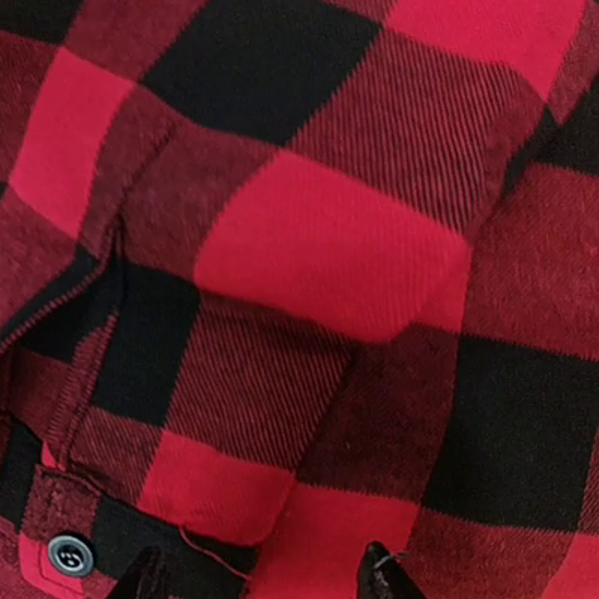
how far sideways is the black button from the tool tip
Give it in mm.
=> 47mm to the left
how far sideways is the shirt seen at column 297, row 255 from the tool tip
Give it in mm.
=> 6mm to the right
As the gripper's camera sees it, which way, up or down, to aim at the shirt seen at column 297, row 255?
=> Up
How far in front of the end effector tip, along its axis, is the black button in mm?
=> Around 12mm
